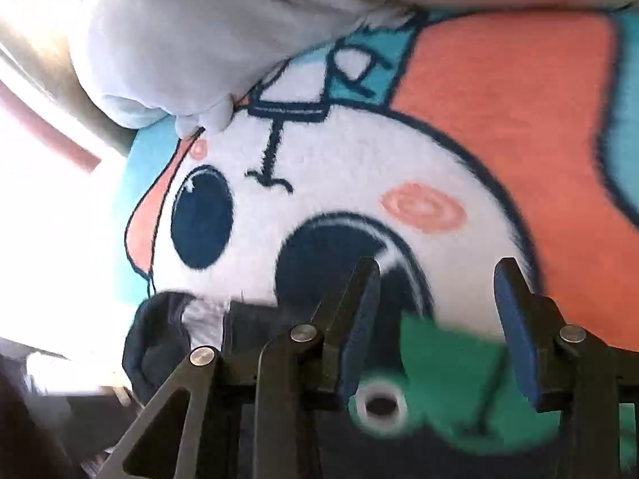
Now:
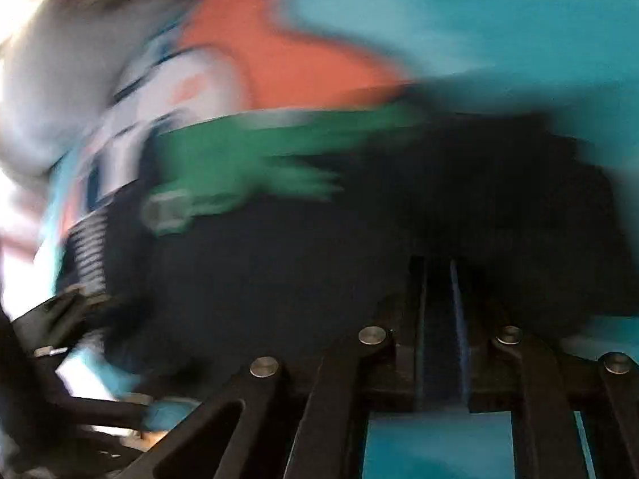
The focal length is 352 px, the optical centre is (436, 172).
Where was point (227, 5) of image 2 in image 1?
[480, 77]
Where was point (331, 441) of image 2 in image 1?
on the gripper
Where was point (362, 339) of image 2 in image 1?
on the gripper
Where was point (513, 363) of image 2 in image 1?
on the gripper
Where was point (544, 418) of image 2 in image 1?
on the gripper
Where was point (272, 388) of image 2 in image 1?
on the gripper
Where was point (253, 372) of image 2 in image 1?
on the gripper
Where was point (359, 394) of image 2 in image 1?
on the gripper
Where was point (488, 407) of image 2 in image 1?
on the gripper
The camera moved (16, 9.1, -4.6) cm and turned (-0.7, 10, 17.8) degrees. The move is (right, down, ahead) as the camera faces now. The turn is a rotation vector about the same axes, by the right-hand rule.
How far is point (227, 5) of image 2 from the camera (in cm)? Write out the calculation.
Same point in image 1: (480, 77)
Lens distortion: too large to triangulate
Depth ~ 24.8 cm
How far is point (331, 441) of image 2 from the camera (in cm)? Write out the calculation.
Same point in image 1: it moves with the camera, so can't triangulate
Depth ~ 4.6 cm
